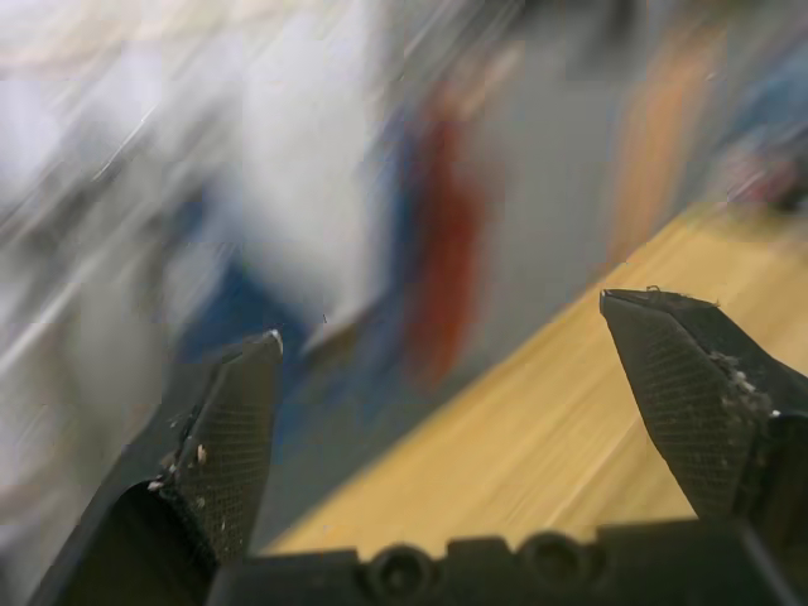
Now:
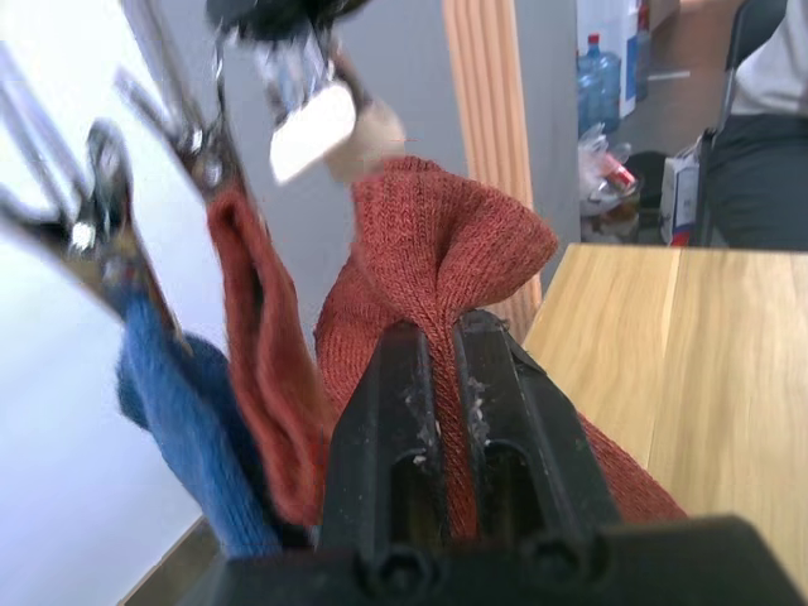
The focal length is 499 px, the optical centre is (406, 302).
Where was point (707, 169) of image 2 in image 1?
out of view
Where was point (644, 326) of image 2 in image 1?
[740, 278]
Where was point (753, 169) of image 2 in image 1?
out of view
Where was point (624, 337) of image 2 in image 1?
[720, 280]
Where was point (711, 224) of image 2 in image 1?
out of view
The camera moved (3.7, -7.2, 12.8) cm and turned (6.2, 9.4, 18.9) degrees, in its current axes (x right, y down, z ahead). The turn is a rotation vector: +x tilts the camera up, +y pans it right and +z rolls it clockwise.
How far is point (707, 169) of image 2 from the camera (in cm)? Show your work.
Match in image 1: out of view, so can't triangulate
Depth by eye ≈ 95.3 cm
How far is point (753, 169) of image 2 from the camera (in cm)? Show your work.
Match in image 1: out of view, so can't triangulate
Depth by eye ≈ 87.1 cm
